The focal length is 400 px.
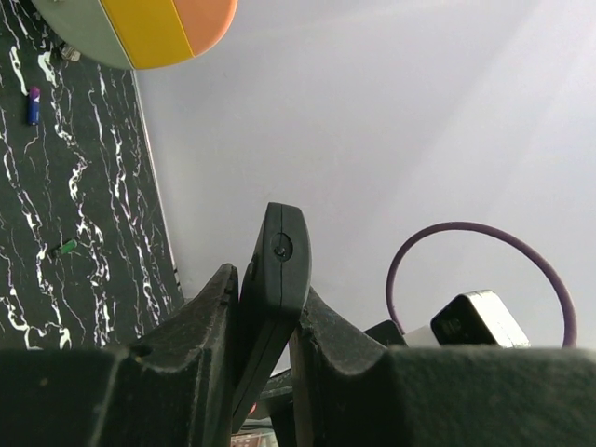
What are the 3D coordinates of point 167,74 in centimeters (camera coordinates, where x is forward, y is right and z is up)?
(76.0, -25.2, 28.8)

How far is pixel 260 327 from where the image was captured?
96mm

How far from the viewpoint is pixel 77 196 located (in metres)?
0.499

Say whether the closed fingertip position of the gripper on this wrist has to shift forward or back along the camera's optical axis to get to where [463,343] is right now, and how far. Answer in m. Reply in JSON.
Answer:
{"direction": "forward", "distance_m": 0.095}

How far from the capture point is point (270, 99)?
75.3cm

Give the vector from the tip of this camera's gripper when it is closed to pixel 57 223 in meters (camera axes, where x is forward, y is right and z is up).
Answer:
(0.306, -0.272, 0.019)

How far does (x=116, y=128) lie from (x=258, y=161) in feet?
0.873

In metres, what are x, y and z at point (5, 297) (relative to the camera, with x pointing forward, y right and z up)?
(0.366, -0.283, -0.071)

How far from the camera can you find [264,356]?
0.102 m

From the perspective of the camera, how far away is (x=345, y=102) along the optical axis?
0.742 m

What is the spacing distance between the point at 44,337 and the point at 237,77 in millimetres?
544

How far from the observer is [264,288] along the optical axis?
0.097 metres

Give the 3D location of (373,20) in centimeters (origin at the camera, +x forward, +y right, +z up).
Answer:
(70.8, 13.0, 35.1)

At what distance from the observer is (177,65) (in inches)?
29.69

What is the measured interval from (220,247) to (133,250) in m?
0.231

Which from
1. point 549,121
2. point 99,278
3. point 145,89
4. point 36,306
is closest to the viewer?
point 36,306

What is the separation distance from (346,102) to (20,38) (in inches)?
20.00

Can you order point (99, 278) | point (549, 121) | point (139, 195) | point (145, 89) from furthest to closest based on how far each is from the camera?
point (145, 89), point (549, 121), point (139, 195), point (99, 278)

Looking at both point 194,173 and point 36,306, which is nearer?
point 36,306

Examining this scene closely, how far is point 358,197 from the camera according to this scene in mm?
782

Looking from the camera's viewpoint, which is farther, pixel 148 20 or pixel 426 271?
pixel 426 271

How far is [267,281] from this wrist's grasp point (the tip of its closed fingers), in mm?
53

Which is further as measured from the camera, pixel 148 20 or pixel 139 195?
pixel 139 195

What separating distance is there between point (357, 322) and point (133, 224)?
0.489 meters

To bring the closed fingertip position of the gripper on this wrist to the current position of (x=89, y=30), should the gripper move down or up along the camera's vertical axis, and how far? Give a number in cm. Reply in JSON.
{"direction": "up", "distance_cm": 24.8}

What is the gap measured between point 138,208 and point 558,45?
745 mm

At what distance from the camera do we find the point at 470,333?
9.36 inches
